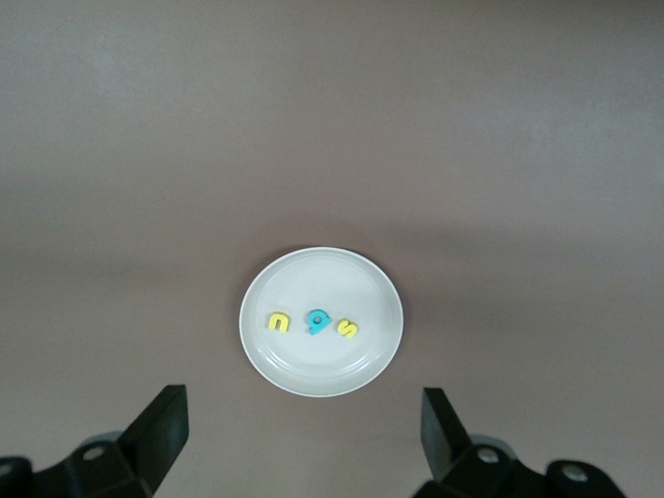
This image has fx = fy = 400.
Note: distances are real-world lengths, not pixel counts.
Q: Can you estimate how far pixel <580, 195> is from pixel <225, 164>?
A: Roughly 42.3 centimeters.
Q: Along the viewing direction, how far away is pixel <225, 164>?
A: Roughly 45.4 centimeters.
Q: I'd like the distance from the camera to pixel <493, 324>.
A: Roughly 51.9 centimeters.
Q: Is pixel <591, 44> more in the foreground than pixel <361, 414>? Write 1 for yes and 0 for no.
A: 1
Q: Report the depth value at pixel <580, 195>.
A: Roughly 48.1 centimeters.
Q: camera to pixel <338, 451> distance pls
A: Roughly 56.0 centimeters.
